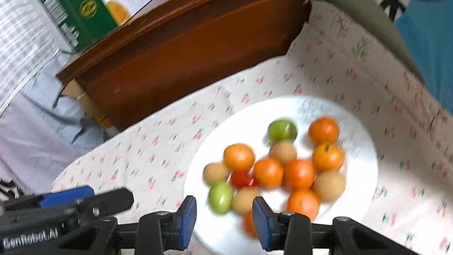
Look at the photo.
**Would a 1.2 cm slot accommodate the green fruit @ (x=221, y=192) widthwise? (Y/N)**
N.

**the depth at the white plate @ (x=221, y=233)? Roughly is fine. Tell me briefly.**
It's roughly 23 cm from the lens.

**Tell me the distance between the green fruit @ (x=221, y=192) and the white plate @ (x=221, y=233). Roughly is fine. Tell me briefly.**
I'd say 4 cm.

